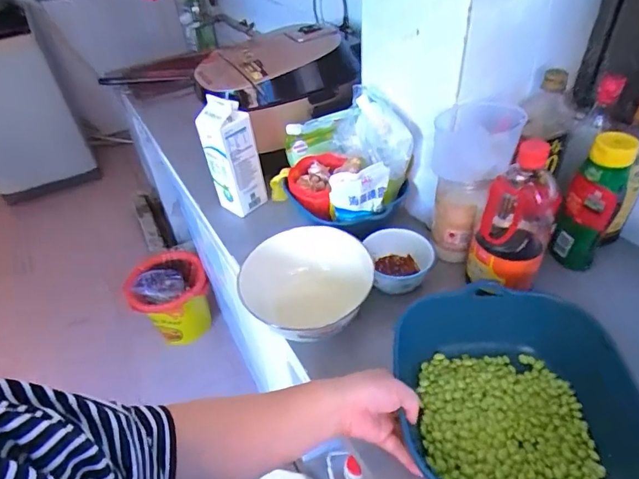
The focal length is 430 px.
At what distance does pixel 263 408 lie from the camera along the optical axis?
415 millimetres

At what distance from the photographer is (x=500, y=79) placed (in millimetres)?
655

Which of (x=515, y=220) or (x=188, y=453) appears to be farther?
(x=515, y=220)

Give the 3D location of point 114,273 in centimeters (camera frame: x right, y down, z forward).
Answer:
(-96.7, 15.8, 204.0)

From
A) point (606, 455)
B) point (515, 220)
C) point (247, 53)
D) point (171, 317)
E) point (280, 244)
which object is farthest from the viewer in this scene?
point (171, 317)

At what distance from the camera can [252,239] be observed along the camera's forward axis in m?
0.84

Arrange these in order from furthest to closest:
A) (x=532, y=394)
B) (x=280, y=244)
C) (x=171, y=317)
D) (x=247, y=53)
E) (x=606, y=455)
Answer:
(x=171, y=317)
(x=247, y=53)
(x=280, y=244)
(x=532, y=394)
(x=606, y=455)

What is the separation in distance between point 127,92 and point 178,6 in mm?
551

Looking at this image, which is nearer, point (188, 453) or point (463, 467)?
point (188, 453)

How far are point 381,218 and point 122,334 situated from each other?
75.24 inches

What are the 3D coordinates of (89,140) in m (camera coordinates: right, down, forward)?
(-1.270, -0.547, 2.378)

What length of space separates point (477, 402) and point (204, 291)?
3.344ft

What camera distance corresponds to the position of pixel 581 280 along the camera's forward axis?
0.77 m

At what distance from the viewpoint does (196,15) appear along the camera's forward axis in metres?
1.57

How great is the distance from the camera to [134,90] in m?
1.31

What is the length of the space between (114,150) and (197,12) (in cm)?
113.5

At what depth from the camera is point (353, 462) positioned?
0.92 m

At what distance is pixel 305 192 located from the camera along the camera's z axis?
75.9cm

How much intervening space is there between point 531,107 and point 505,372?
0.40m

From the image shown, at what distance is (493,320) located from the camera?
1.853 feet

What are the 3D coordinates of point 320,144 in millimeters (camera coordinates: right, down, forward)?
(1, -195, 887)

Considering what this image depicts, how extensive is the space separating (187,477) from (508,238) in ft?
1.63

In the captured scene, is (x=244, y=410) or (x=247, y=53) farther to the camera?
(x=247, y=53)
